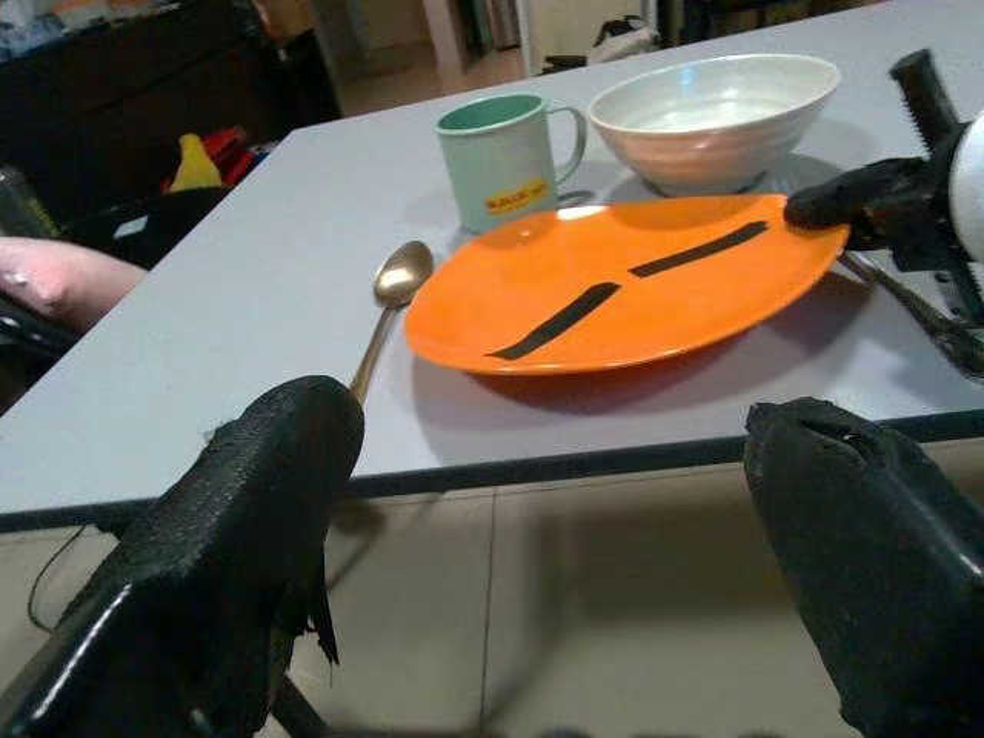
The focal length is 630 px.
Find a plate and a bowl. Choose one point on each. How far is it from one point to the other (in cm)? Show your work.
Plate: pixel (592, 288), depth ≈ 36.6 cm
Bowl: pixel (732, 134), depth ≈ 37.2 cm
Offset across the image ≈ 12.5 cm
Depth offset = 37.2 - 36.6 = 0.6 cm
Straight-line distance = √(offset across the image² + depth offset²) = √(12.5² + 0.6²) = 12.5 cm
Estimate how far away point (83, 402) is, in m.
0.416
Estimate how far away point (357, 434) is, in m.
0.104
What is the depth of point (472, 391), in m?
0.327
